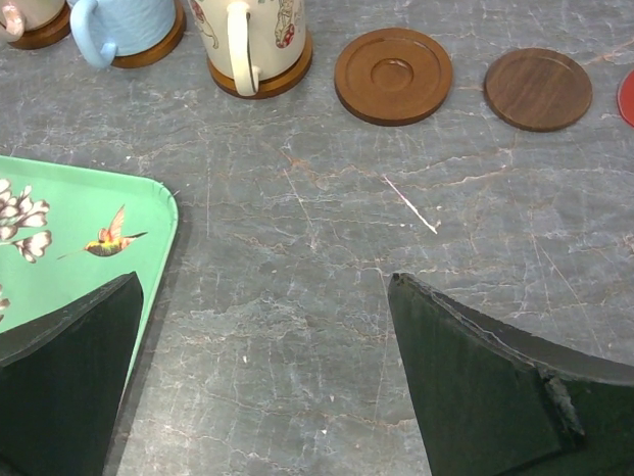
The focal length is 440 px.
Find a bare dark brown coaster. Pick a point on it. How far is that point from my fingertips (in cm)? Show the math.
Where the fingertips would meet: pixel (263, 282), depth ≈ 15.0 cm
Bare dark brown coaster: pixel (392, 72), depth ≈ 42.3 cm
Ahead = object depth - fingertip depth = 42.3 - 15.0 = 27.3 cm
Right of the fingertips ≈ 12.1 cm
Down from the fingertips ≈ -17.1 cm
Straight-line distance = sqrt(ahead^2 + right^2 + down^2) = sqrt(27.3^2 + 12.1^2 + (-17.1)^2) = 34.4 cm
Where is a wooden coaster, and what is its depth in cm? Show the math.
Pixel: (536, 82)
Edges: (484, 89), (591, 89)
Apparent span = 591 - 484 = 107 px
Real span ≈ 9.0 cm
Depth = focal length * real span / apparent span = 440 * 9.0 / 107 = 37.0 cm
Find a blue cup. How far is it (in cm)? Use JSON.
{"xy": [122, 16], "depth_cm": 42.4}
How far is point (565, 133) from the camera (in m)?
0.382
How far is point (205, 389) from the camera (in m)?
0.344
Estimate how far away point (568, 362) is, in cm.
7.5
